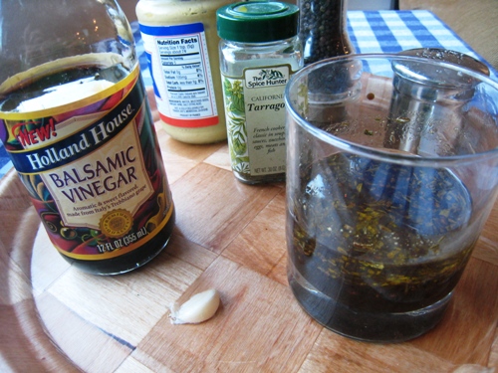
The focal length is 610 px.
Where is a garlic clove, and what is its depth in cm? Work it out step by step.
Pixel: (196, 308)
Endpoints: (171, 319), (218, 297)
Span in the image = sqrt((218 - 171)^2 + (319 - 297)^2) = 52 px
Actual span ≈ 2.6 cm
Distance from the camera = focal length * actual span / span in the image = 610 * 2.6 / 52 = 30.5 cm
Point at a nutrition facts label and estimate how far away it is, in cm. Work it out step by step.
Pixel: (182, 75)
Endpoints: (170, 26), (194, 126)
Span in the image = sqrt((194 - 170)^2 + (126 - 26)^2) = 103 px
Actual span ≈ 6.7 cm
Distance from the camera = focal length * actual span / span in the image = 610 * 6.7 / 103 = 39.7 cm
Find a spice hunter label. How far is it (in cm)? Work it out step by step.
Pixel: (257, 119)
Endpoints: (255, 174), (258, 68)
Span in the image = sqrt((258 - 255)^2 + (174 - 68)^2) = 106 px
Actual span ≈ 6.4 cm
Distance from the camera = focal length * actual span / span in the image = 610 * 6.4 / 106 = 36.8 cm
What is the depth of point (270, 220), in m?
0.363
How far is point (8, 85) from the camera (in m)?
0.307
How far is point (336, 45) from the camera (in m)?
0.440
